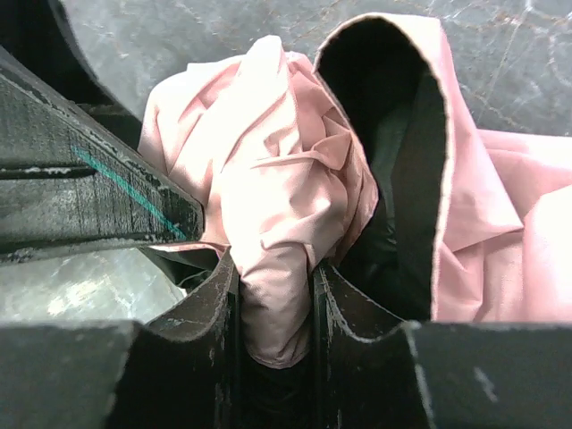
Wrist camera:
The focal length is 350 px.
how far behind pixel (260,143), depth-wise, is pixel (486,281)?
A: 28 millimeters B: 8 millimeters C: 15 millimeters
A
Less than 100 millimeters from the camera: is that where pixel (229,393) is?
A: Yes B: No
A
Roughly how far is pixel (286,409) from pixel (486,281) in the actual scene?
A: 385 millimeters B: 183 millimeters C: 807 millimeters D: 87 millimeters
D
Check whether the distance from the camera to pixel (387,263) is below 210 millimeters.
A: Yes B: No
A
Distance of pixel (286,409) from the lens?
A: 120 millimeters B: 176 millimeters
A
Which one is more distant from the lens: pixel (363,335) or pixel (42,315)?
A: pixel (42,315) B: pixel (363,335)
A
How far are pixel (260,143) and pixel (363,335) from each other?
A: 120 millimeters B: 62 millimeters
B
